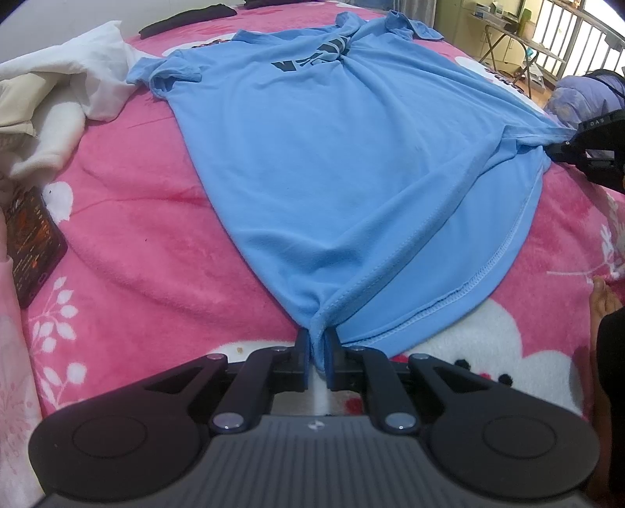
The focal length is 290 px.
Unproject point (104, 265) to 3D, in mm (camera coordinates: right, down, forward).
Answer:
(-149, -2, 168)

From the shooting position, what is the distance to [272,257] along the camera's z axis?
0.17 metres

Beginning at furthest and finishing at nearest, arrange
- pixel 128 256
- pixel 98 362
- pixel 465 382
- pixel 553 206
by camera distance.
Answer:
pixel 553 206 > pixel 128 256 > pixel 98 362 > pixel 465 382

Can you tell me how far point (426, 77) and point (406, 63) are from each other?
0.05 m

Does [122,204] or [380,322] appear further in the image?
[122,204]

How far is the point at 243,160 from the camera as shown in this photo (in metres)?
0.22

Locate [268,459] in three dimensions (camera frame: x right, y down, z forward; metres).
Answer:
(-0.009, 0.038, 0.049)

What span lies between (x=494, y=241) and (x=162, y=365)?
0.24m

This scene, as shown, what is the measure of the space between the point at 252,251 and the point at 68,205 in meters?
0.21

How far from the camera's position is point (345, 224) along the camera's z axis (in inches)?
7.44

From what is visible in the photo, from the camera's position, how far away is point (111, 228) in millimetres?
187

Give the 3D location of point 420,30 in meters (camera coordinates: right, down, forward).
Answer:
(0.212, -0.471, 0.409)

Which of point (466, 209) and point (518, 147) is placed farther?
point (518, 147)

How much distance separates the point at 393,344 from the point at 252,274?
9.1 centimetres

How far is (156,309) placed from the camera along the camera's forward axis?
0.16m

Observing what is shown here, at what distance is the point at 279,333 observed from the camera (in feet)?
0.52

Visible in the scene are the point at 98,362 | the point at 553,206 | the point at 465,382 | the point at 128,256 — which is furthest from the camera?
the point at 553,206

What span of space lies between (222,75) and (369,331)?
1.161 ft

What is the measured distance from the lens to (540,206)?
21.0 centimetres

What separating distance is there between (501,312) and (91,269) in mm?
291

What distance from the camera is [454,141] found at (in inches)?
9.33

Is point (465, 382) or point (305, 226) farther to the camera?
point (305, 226)

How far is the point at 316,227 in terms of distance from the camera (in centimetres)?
18.7
